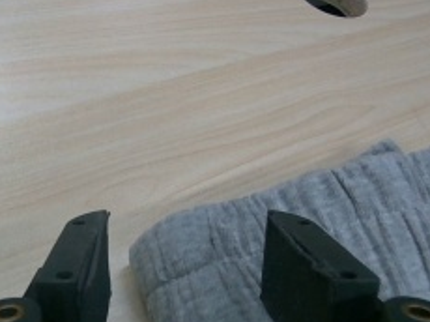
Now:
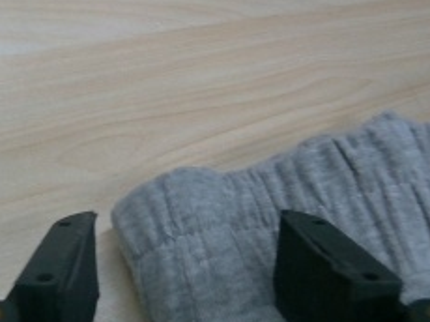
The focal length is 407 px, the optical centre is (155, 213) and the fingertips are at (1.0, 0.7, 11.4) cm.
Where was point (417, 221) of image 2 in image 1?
[409, 246]
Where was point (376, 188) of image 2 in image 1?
[372, 215]
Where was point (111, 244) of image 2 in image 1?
[127, 279]
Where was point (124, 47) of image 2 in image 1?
[140, 96]
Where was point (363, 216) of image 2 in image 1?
[363, 241]
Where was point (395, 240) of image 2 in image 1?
[392, 263]
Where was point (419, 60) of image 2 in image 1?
[424, 81]
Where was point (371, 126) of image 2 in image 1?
[363, 159]
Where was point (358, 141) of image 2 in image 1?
[353, 173]
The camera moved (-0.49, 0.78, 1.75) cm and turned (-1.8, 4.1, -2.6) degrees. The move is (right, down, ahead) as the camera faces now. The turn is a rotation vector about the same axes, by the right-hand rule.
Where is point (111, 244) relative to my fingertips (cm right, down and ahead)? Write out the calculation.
Match in image 1: (127, 279)
Lens distortion: small
Corrected for the turn = (127, 279) rotated by (1.8, -4.1, 2.6) degrees = (95, 264)
Shift in y = 264 − 244 = 20 px
Pixels from centre = 264 − 213 = 51 px
Depth = (focal length × move down − pixels from centre × move ahead) ÷ shift = (407 × 0.78 − 51 × 1.75) ÷ 20 = (317.46 − 89.25) ÷ 20 = 228.21 ÷ 20 = 11.4 cm
Right of the camera = (x − centre x) × depth ÷ focal length = (111 − 155) × 11.4 ÷ 407 = -1.2 cm
Down from the camera = (y − centre y) × depth ÷ focal length = (244 − 213) × 11.4 ÷ 407 = 0.9 cm
From the fingertips = (right, down, depth) − fingertips = (-1.2, 0.9, 11.4) − (1.0, 0.7, 11.4) = (-2.2, 0.2, 0.0) cm
Between the fingers? maybe
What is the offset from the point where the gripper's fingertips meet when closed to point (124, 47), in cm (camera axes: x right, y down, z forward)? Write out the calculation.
Match in image 1: (140, 96)
Lens distortion: small
Corrected for the turn = (140, 96) rotated by (1.8, -4.1, 2.6) degrees = (116, 80)
Shift in y = 80 − 47 = 33 px
Pixels from centre = 80 − 213 = -133 px
Depth = (focal length × move down − pixels from centre × move ahead) ÷ shift = (407 × 0.78 − (-133) × 1.75) ÷ 33 = (317.46 − (-232.75)) ÷ 33 = 550.21 ÷ 33 = 16.7 cm
Right of the camera = (x − centre x) × depth ÷ focal length = (124 − 155) × 16.7 ÷ 407 = -1.3 cm
Down from the camera = (y − centre y) × depth ÷ focal length = (47 − 213) × 16.7 ÷ 407 = -6.8 cm
From the fingertips = (right, down, depth) − fingertips = (-1.3, -6.8, 16.7) − (1.0, 0.7, 11.4) = (-2.3, -7.5, 5.3) cm
Between the fingers? no
